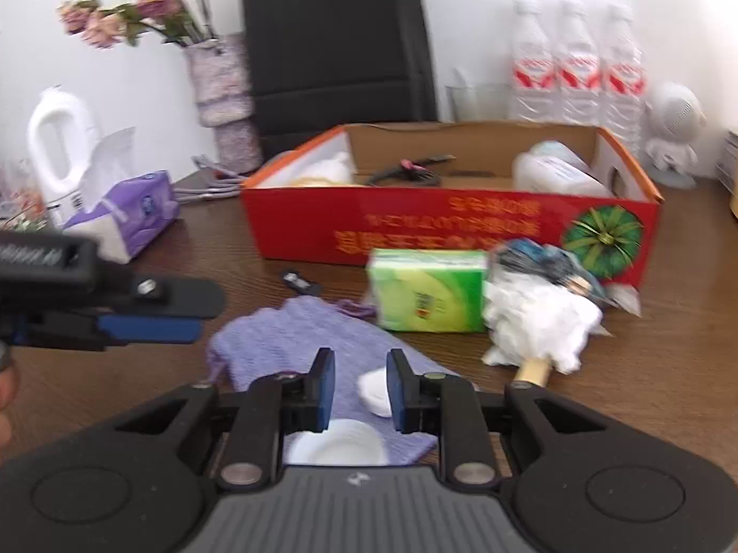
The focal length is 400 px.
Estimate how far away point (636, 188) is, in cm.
24.7
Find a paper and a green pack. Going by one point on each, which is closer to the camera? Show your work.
Paper: at (112, 163), depth: about 41.7 cm
Green pack: at (422, 290), depth: about 22.1 cm
Depths: 22.1 < 41.7
Closer: green pack
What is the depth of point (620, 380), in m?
0.18
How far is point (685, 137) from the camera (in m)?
0.35
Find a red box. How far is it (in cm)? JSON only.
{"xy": [298, 223], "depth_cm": 31.6}
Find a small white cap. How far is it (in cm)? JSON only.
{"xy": [522, 5], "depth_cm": 39.0}
